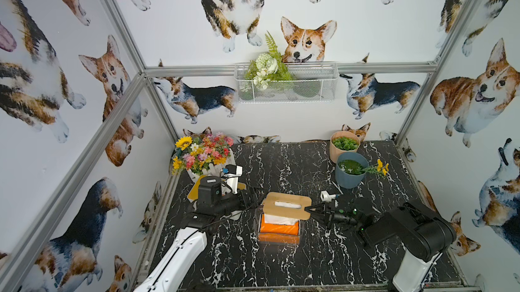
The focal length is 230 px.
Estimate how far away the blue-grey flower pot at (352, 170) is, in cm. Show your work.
Real size: about 15.8 cm
Endpoints: (352, 152), (352, 188)
Size in pixels = 188 - 152 = 36 px
Depth = focal length * real size / size in pixels = 230 * 15.8 / 36 = 100.9 cm
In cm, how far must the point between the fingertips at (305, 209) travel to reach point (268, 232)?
16.3
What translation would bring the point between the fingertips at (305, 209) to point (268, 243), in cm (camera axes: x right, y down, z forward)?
-13.6, 14.5, 6.3
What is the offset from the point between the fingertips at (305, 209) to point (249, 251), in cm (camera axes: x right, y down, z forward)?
-20.7, 16.8, 4.2
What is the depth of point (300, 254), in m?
0.873
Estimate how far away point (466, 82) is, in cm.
83.8
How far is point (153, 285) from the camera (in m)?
0.433
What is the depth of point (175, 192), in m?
1.055
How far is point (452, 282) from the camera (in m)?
0.820
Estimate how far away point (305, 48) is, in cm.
90.4
